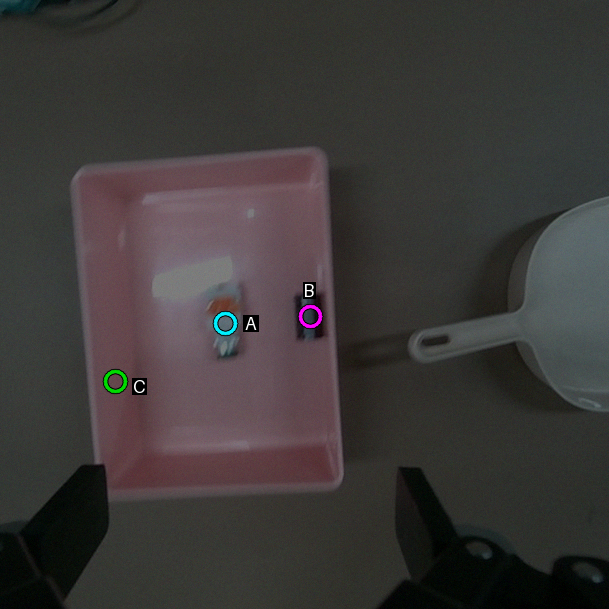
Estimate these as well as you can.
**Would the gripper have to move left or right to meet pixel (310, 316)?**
right

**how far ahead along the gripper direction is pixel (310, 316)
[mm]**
approx. 381 millimeters

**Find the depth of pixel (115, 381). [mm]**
approx. 518 millimeters

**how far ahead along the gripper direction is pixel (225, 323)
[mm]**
approx. 399 millimeters

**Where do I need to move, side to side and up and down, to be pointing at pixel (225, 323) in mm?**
56 millimeters to the left, then 13 millimeters up

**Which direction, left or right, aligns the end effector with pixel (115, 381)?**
left

